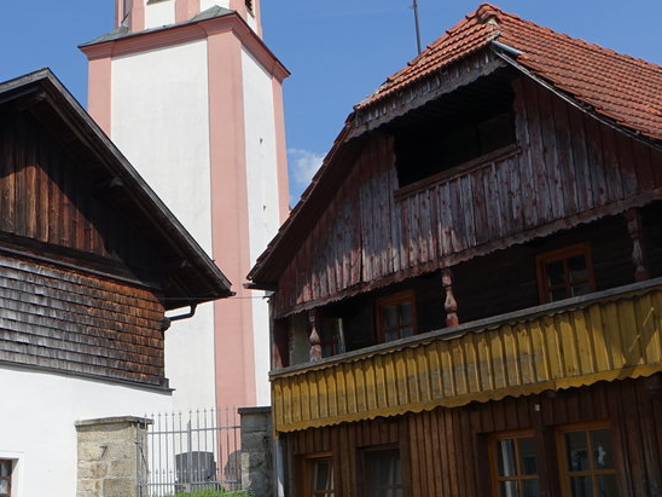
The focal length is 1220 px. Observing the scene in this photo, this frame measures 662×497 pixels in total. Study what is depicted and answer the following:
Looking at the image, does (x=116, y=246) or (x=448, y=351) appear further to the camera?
(x=116, y=246)

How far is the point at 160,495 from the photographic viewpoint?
66.1ft

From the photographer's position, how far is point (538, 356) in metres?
14.6

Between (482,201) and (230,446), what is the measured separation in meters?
8.52

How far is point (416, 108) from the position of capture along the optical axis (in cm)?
1712

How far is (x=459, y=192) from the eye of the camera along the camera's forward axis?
55.0 feet

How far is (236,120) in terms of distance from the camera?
3264 cm

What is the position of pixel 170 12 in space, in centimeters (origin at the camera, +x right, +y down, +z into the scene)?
(-464, -687, 3499)

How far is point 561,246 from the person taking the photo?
16.3 m

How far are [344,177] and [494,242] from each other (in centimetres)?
361

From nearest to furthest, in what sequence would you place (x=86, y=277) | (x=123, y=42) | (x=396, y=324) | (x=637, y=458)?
(x=637, y=458) < (x=396, y=324) < (x=86, y=277) < (x=123, y=42)

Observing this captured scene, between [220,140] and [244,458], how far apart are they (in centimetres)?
1480

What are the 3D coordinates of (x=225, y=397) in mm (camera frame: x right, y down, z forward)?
(-2631, 3686, 30290)

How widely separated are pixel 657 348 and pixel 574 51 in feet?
18.5

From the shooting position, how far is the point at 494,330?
15.2 m

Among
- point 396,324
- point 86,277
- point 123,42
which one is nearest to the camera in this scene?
point 396,324

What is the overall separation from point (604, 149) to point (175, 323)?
1898cm

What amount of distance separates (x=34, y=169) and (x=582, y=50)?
33.7ft

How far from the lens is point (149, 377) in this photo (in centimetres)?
2431

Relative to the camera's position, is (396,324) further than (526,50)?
Yes

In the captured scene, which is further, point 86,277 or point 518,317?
point 86,277

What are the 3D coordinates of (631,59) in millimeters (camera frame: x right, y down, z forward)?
(4423, -2814, 18697)

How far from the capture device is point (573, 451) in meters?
14.7
